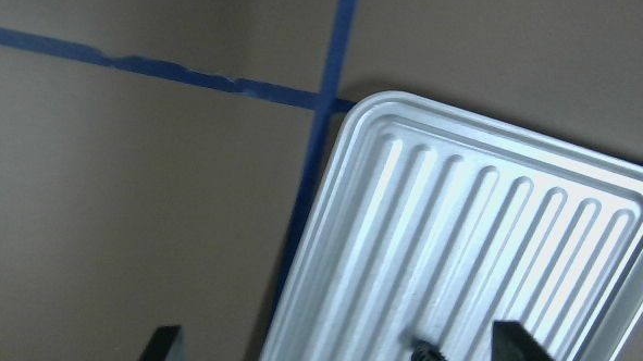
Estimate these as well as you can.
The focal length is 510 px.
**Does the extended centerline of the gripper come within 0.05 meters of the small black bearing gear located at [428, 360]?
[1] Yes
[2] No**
2

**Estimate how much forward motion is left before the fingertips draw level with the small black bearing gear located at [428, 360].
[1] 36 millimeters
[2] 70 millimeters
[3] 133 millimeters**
3

